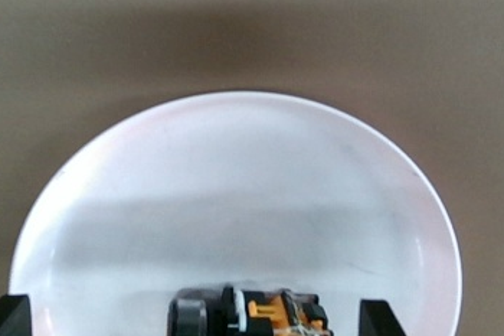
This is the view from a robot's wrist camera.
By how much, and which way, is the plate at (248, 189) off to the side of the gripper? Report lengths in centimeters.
Right: 1.6 cm.

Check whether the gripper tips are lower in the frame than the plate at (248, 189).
Yes.

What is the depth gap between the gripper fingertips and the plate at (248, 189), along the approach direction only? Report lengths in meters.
0.070 m.

